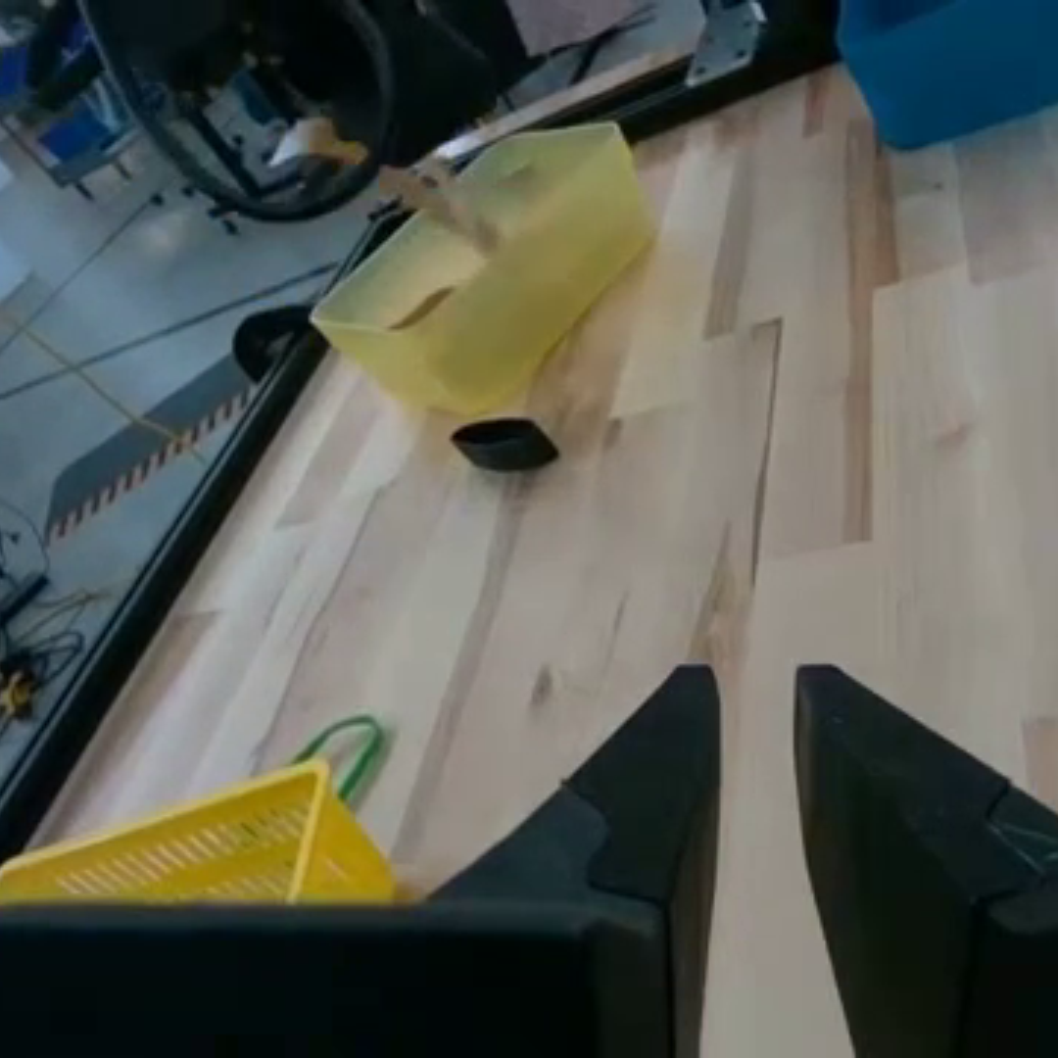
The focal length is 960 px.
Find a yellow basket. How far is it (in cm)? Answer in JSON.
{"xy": [448, 318], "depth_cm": 49.6}
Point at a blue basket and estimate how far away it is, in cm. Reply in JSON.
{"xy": [959, 63], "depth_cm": 47.3}
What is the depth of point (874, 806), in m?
0.075
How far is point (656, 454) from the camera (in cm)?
43.0
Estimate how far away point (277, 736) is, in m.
0.415
